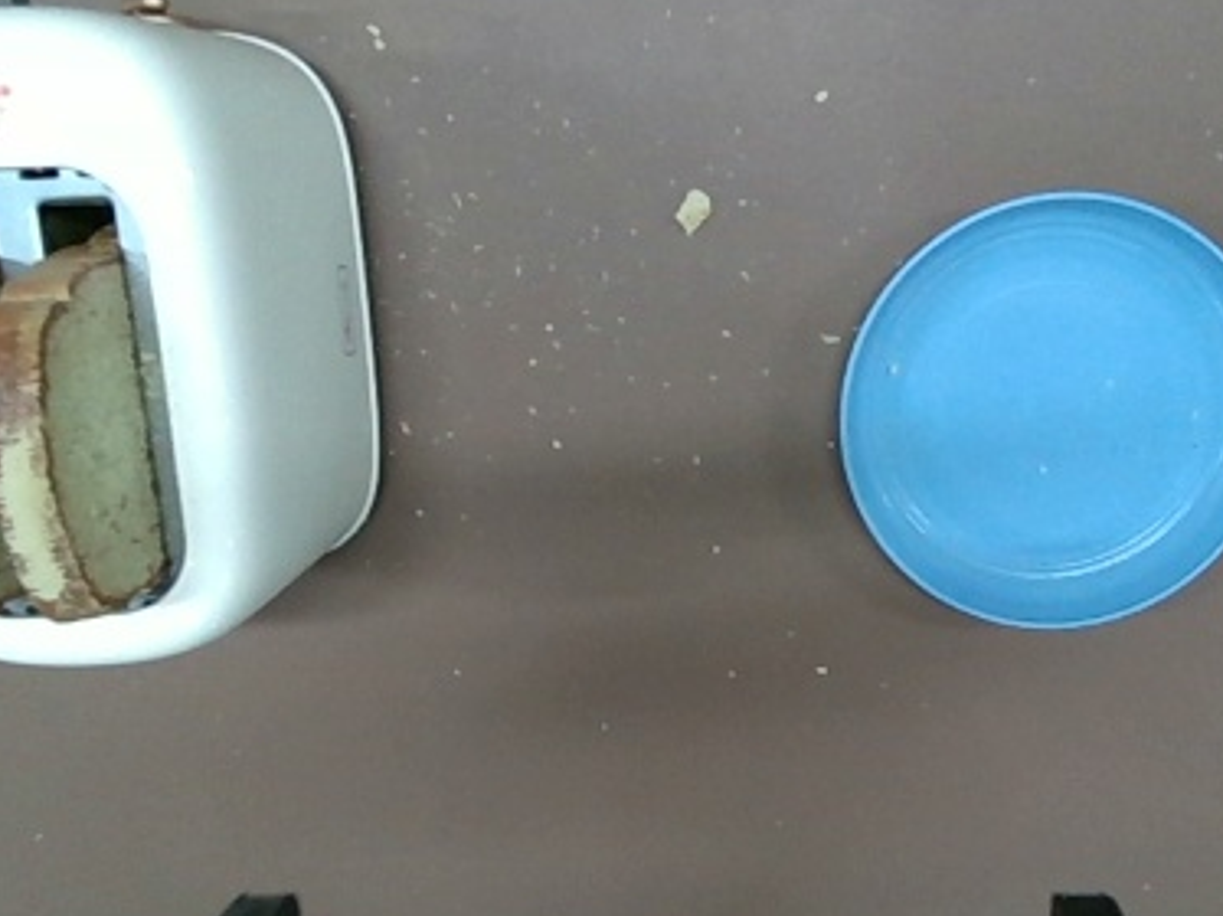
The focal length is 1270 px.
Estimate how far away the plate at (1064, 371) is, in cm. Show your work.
Real size ≈ 19.8 cm
Edge pixels: (1061, 194), (1061, 626)
Size in pixels = 626 - 194 = 432 px
Depth = focal length · real size / size in pixels = 1270 · 19.8 / 432 = 58.2 cm
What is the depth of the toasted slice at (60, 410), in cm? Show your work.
Real size ≈ 10.4 cm
Edge pixels: (38, 267), (91, 613)
Size in pixels = √((91 - 38)² + (613 - 267)²) = 350 px
Depth = focal length · real size / size in pixels = 1270 · 10.4 / 350 = 37.7 cm
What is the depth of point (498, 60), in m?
0.550
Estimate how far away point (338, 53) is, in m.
0.549
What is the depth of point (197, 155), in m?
0.411
